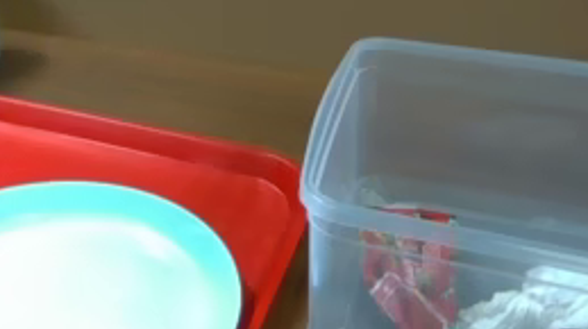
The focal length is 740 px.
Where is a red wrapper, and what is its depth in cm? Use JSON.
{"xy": [405, 264], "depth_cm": 27.6}
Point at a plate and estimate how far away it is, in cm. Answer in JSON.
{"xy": [42, 311], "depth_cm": 36.2}
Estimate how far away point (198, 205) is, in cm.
45.0
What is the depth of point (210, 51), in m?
0.661
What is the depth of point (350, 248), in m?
0.280
